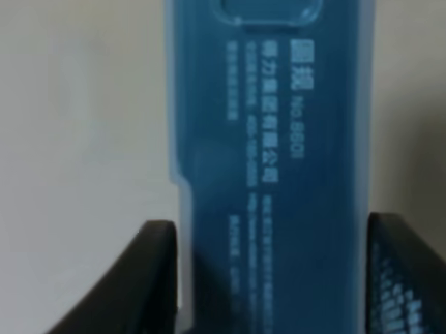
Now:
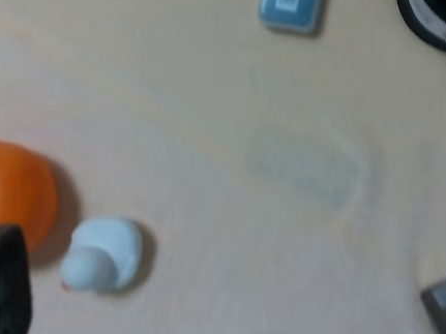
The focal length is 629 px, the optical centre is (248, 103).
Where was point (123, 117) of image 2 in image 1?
out of view
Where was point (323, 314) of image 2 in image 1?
out of view
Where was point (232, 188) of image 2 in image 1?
out of view
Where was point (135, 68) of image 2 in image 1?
out of view
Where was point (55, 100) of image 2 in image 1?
out of view
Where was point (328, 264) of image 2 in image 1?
out of view
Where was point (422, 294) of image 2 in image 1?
out of view
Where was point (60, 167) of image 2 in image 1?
out of view
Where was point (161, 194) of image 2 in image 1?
out of view
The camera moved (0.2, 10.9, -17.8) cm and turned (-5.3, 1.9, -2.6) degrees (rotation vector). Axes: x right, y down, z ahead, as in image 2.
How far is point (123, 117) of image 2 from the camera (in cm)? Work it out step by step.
In image 1: out of view, so can't triangulate
Depth by eye: about 39.7 cm
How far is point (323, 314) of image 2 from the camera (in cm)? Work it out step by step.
In image 1: out of view, so can't triangulate
Depth by eye: about 38.1 cm
